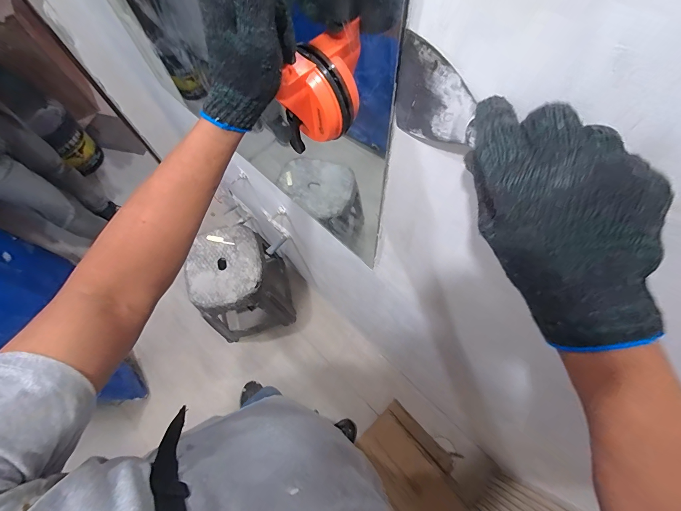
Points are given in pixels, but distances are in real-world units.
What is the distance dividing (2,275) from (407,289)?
129.0cm

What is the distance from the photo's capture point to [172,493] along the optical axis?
261 millimetres

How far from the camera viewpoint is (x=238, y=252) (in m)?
1.229

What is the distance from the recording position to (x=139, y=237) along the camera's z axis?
327 millimetres

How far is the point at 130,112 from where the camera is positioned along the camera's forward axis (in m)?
1.311

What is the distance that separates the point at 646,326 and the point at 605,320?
2.0 centimetres

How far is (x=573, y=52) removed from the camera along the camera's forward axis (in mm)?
188

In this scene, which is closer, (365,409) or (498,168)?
(498,168)

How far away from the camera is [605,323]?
0.196 meters

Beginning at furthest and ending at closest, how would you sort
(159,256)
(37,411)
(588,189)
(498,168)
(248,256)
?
(248,256), (159,256), (37,411), (498,168), (588,189)

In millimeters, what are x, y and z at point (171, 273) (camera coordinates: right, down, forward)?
(-188, 20, 359)

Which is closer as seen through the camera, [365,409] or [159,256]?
[159,256]

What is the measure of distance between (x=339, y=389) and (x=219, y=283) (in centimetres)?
69.8

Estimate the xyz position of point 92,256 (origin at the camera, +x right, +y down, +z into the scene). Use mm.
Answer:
(-247, 1, 323)

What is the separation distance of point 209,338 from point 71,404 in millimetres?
1352

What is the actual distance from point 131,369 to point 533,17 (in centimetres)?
168.3

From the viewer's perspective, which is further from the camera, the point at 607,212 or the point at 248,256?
the point at 248,256

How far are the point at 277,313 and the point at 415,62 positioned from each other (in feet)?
4.107

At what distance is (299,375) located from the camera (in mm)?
1473

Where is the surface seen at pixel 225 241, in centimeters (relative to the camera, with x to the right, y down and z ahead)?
(-44.1, -5.4, 124.3)

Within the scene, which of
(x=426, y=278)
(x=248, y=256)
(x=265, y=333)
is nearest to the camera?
(x=426, y=278)

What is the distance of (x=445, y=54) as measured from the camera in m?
0.248

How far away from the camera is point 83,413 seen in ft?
0.902
